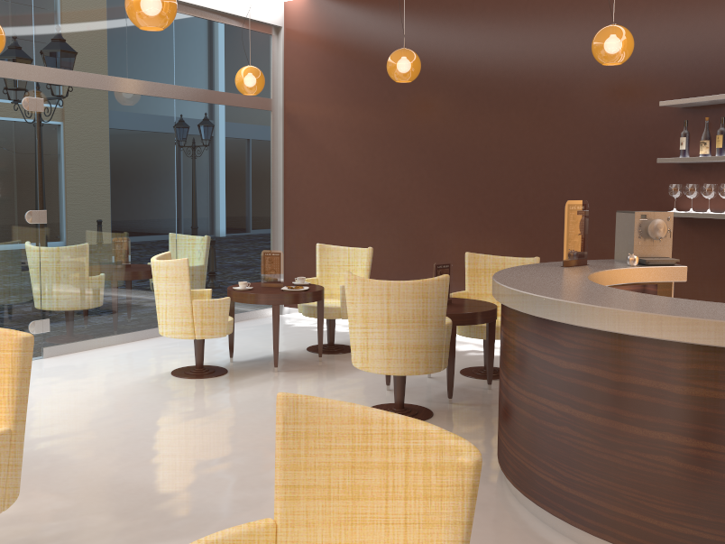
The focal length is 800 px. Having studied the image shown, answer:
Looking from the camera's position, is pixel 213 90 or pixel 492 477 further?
pixel 213 90

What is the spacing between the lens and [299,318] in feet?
31.7

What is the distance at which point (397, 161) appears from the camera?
8.80 m

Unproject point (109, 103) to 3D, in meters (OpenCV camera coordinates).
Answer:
(-2.46, -1.64, 7.69)

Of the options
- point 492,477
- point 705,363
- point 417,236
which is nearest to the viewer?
point 705,363

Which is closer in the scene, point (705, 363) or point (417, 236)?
point (705, 363)

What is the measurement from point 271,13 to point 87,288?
3985 millimetres

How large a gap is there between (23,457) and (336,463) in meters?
3.16

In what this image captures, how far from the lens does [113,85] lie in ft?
25.2

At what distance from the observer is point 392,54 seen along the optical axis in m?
6.84

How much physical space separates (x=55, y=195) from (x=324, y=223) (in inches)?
127

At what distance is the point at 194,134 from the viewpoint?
339 inches

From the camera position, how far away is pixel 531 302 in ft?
12.2

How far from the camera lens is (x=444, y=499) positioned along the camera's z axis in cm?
191

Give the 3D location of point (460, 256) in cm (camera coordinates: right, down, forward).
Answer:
(102, -16, 838)

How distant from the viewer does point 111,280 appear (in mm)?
7850

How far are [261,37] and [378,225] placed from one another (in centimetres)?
266

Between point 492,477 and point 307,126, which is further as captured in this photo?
point 307,126

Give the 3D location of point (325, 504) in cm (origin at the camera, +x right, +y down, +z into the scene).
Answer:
(-10, 63, 219)

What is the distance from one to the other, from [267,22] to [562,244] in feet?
14.4

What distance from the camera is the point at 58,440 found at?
496 cm

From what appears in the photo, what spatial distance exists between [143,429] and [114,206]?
3272 millimetres

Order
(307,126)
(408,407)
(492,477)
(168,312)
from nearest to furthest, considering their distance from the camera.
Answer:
(492,477), (408,407), (168,312), (307,126)
